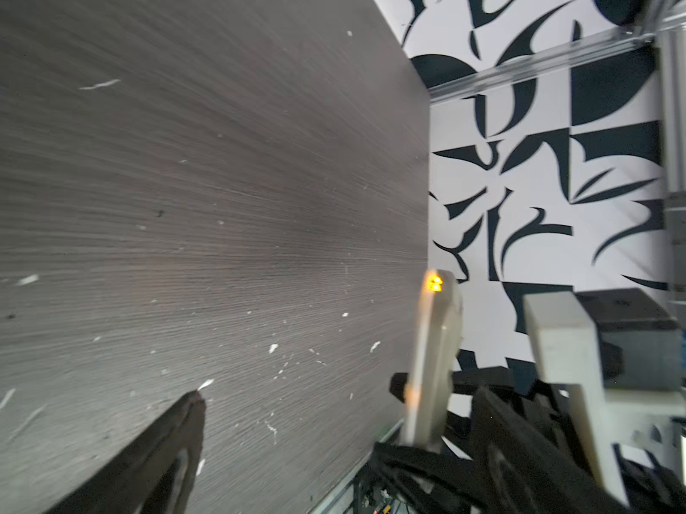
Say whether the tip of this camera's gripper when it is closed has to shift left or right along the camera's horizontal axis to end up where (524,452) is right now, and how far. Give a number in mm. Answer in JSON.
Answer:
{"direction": "right", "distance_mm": 50}

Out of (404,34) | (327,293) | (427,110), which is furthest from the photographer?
(427,110)

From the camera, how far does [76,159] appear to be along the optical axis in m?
0.164

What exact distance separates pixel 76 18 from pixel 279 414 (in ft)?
1.101

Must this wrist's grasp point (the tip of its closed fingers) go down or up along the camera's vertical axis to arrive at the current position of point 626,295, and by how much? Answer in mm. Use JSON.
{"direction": "up", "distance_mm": 32}

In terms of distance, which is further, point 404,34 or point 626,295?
point 404,34

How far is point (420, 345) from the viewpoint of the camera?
0.499 feet

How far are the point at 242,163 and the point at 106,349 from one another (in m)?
0.169

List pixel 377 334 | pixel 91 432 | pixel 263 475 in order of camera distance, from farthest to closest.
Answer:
pixel 377 334, pixel 263 475, pixel 91 432

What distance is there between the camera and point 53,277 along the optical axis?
0.158 metres

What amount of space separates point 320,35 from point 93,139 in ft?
0.982

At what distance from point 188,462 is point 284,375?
0.239 metres

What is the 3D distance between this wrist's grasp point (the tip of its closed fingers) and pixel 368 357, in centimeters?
39.6

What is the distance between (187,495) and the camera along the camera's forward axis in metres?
0.085

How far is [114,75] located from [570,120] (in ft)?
2.672

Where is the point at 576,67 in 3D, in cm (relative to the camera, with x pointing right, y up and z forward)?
(51.5, 39.3, 63.6)

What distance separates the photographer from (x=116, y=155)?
0.181 metres

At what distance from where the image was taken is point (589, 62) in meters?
0.624

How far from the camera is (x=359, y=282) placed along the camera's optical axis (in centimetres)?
44.7

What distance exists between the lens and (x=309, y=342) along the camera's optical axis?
348 millimetres

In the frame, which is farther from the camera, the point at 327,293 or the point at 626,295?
the point at 327,293

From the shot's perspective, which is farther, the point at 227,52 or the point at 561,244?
the point at 561,244

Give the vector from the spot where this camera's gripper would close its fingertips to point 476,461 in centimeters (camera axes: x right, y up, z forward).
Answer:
(4.7, -1.5, 0.2)

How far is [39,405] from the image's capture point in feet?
0.512

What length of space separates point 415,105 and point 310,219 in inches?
18.12

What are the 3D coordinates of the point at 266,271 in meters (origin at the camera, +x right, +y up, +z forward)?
(-0.077, -0.013, 0.290)

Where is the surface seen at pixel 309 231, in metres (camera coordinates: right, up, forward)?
(-0.040, 0.029, 0.345)
